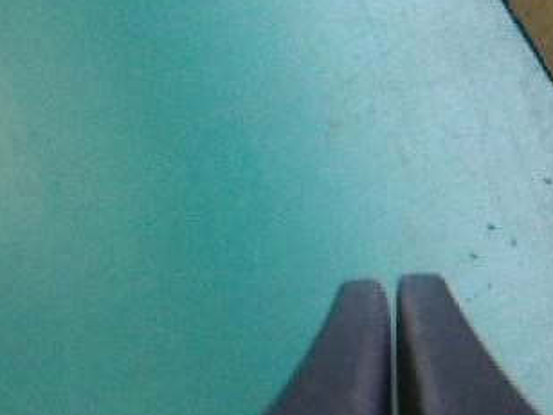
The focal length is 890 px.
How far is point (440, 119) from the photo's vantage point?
373mm

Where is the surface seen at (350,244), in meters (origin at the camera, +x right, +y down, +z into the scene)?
(0.030, 0.015, 0.367)

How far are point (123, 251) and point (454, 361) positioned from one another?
30.5 cm

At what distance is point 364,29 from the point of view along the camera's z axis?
392 mm

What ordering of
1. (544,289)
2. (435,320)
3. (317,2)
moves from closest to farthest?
1. (435,320)
2. (544,289)
3. (317,2)

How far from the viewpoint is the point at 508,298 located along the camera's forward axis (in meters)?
0.347

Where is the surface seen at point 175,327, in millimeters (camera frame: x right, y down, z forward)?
(-40, 47, 373)

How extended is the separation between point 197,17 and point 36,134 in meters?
0.088

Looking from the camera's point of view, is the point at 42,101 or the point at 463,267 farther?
the point at 42,101

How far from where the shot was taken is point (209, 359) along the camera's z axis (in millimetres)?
367

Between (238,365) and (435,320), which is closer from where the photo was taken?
(435,320)

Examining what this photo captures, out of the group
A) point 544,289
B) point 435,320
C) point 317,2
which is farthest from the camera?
point 317,2

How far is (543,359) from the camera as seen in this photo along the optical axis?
0.339m

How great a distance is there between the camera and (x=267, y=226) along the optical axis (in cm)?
37.6

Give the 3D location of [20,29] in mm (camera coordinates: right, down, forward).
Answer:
(-119, -84, 428)

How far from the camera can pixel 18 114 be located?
415mm

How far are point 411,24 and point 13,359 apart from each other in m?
0.216

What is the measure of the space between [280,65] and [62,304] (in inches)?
5.29

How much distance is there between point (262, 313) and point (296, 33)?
125 millimetres

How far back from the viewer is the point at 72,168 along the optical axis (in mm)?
402

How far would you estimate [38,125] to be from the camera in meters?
0.412

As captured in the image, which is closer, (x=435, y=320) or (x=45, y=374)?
(x=435, y=320)
